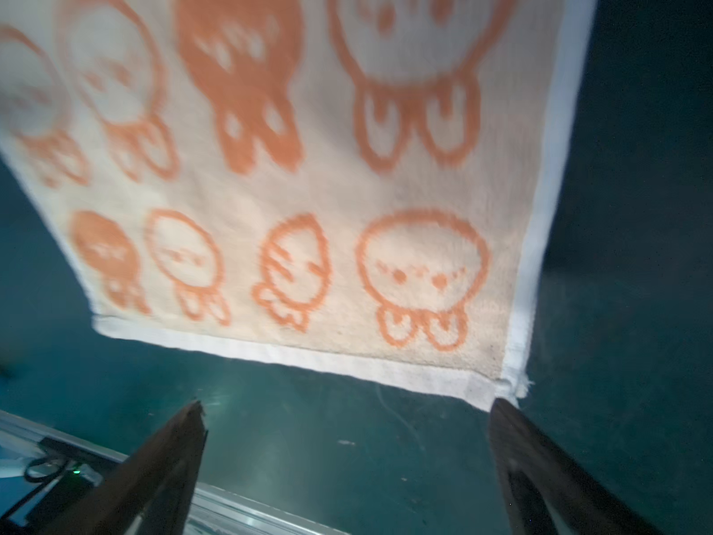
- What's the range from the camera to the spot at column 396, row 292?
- In this image, the depth of the spot at column 396, row 292 is roughly 131 mm.
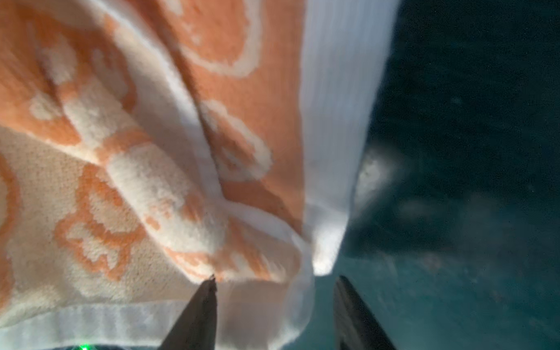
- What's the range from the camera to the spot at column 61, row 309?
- In this image, the depth of the spot at column 61, row 309 is roughly 108 mm.
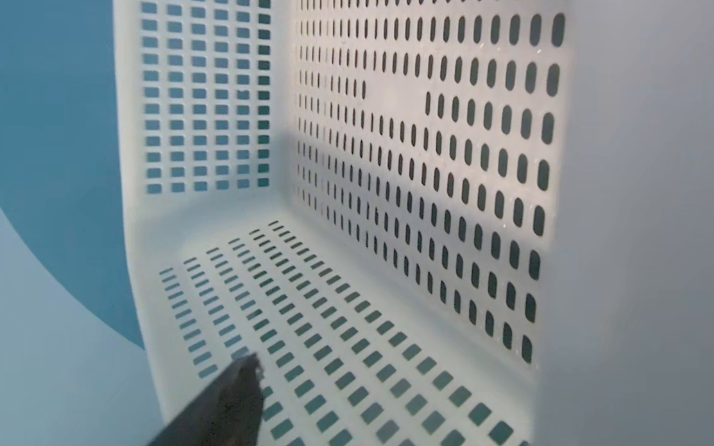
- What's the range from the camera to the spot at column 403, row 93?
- In this image, the depth of the spot at column 403, row 93 is roughly 203 mm.
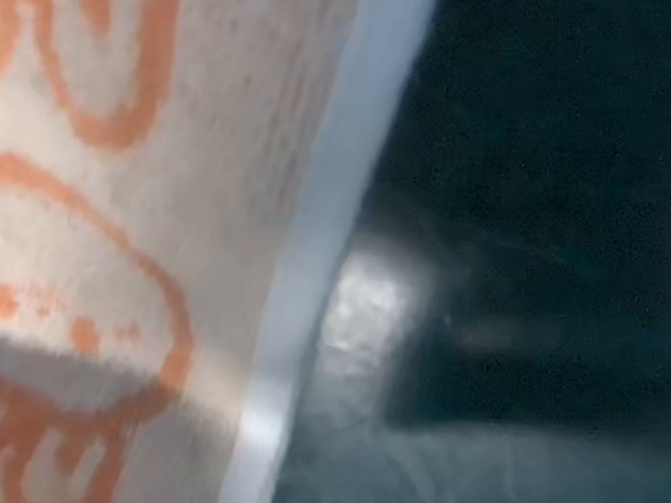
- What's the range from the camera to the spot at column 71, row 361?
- In this image, the depth of the spot at column 71, row 361 is roughly 104 mm.
